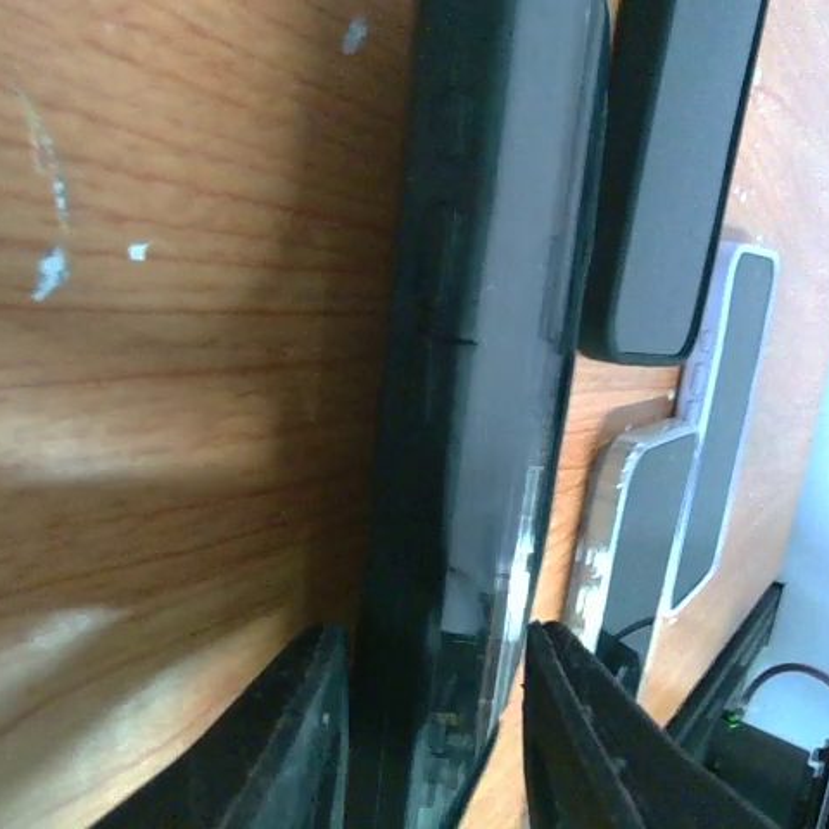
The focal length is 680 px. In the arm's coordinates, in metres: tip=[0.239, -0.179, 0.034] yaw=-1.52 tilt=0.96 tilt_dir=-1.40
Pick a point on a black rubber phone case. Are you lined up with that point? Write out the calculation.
Black rubber phone case: at (506, 120)
Spot straight below the gripper: (435, 663)
Offset right in the picture ≈ 0.017 m
Offset up in the picture ≈ 0.071 m
Picture right, in the arm's axes = (cos(yaw), sin(yaw)) = (cos(-1.52), sin(-1.52)) = (0.051, -0.999)
Picture up, in the arm's axes = (-sin(yaw), cos(yaw)) = (0.999, 0.051)
Move = offset right × picture right + offset up × picture up = 0.017 × (0.051, -0.999) + 0.071 × (0.999, 0.051) = (0.072, -0.013) m
Target = tip + move = (0.239, -0.179) + (0.072, -0.013) = (0.311, -0.192) m
Distance to move = √(0.072² + (-0.013)²) = 0.073 m
Lined up (within 0.02 m)? 0.073 ≥ 0.02, so no
